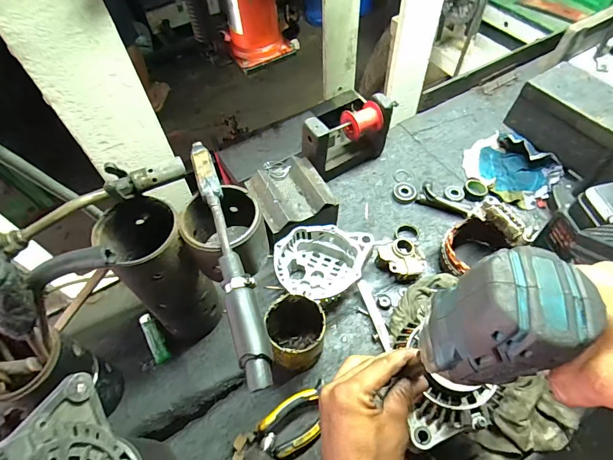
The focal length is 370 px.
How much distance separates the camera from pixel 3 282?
0.28 m

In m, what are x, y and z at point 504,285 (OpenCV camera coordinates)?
(0.099, 0.028, 0.185)

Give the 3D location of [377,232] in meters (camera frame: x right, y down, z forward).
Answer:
(0.126, 0.005, 0.652)

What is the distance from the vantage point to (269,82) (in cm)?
229.3

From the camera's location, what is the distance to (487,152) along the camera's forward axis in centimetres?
74.8

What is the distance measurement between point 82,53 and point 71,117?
10.2 centimetres

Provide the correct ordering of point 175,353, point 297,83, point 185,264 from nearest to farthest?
point 185,264 < point 175,353 < point 297,83

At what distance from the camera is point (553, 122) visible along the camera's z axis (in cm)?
64.5

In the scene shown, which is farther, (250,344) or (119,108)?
(119,108)

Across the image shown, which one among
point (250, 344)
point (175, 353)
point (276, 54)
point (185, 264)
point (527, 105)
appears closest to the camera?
point (250, 344)

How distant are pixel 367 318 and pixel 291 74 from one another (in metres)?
1.94

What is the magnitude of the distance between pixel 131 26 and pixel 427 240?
2101 mm

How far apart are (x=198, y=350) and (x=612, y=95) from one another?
30.61 inches

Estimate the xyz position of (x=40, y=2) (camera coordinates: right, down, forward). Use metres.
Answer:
(-0.319, -0.272, 0.441)

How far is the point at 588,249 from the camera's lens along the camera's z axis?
38.9cm

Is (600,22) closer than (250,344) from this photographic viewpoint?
No

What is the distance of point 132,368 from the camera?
1.759 feet

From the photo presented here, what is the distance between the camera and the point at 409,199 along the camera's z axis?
0.69 metres

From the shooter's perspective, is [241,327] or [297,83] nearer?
[241,327]

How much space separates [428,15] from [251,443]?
0.86 meters

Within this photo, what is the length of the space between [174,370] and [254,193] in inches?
11.58

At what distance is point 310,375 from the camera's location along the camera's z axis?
52.8cm

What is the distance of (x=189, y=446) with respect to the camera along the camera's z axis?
1.587 ft
